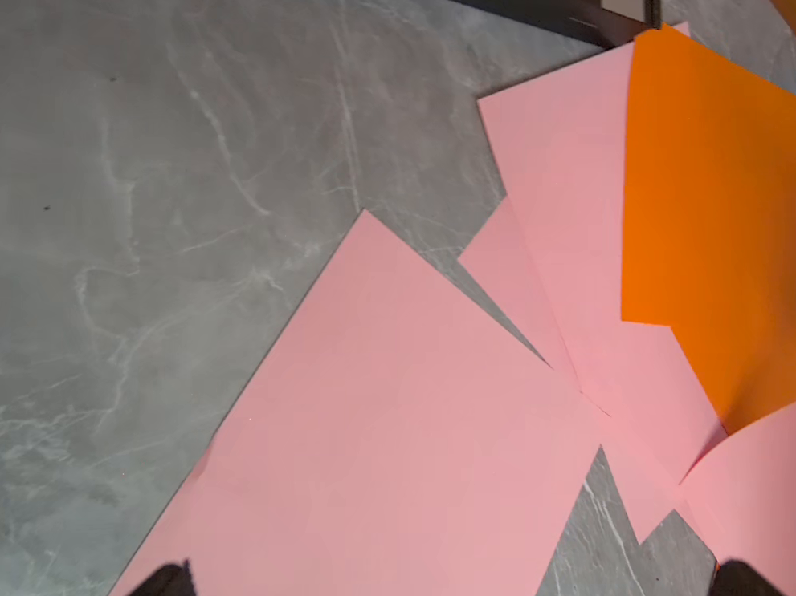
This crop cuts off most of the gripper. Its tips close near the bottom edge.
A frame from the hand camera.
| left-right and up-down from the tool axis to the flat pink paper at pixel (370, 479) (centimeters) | 4.5 left and 12.2 down |
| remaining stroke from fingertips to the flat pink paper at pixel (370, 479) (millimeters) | 146 |
